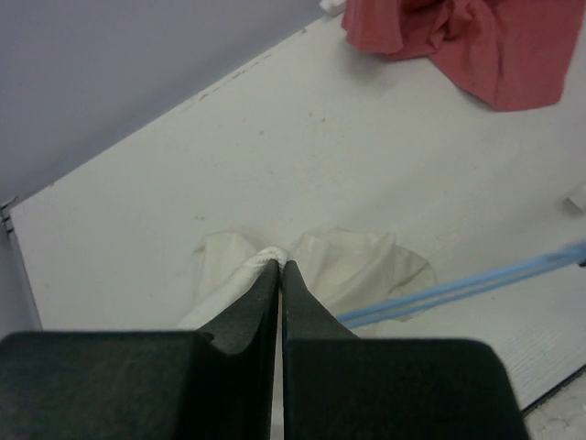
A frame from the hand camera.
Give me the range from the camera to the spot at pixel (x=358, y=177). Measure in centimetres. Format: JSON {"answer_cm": 56.5}
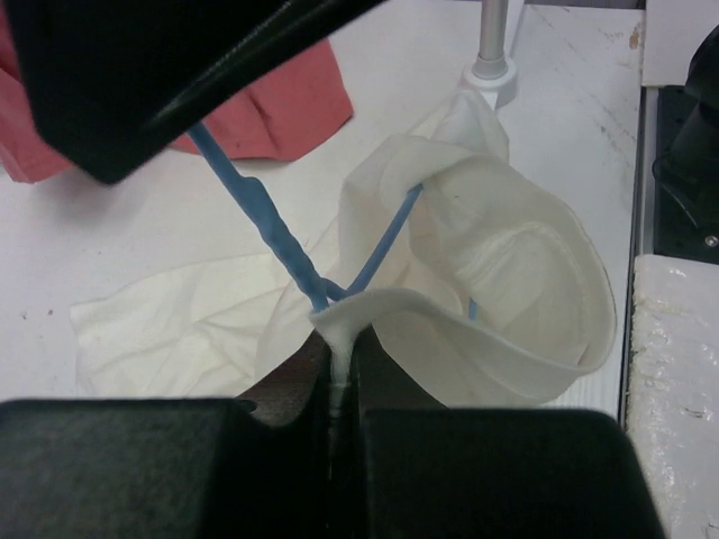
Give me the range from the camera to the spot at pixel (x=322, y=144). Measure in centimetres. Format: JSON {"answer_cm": 47.5}
